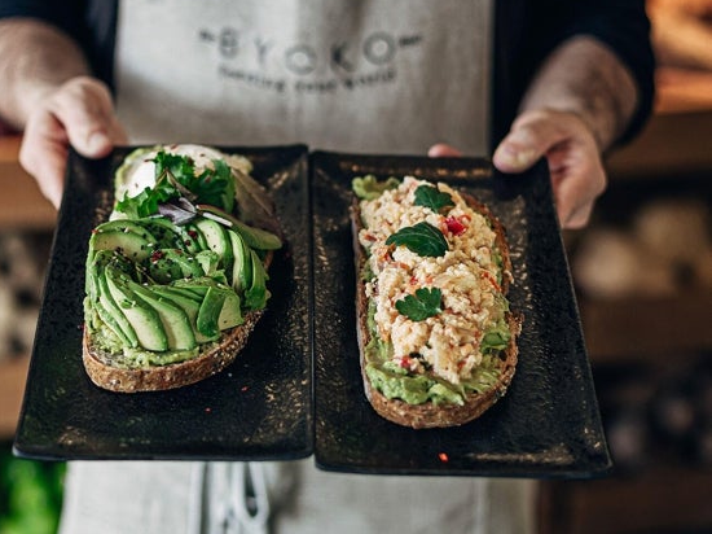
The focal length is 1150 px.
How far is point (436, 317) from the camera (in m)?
0.63
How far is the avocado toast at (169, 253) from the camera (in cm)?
63.8
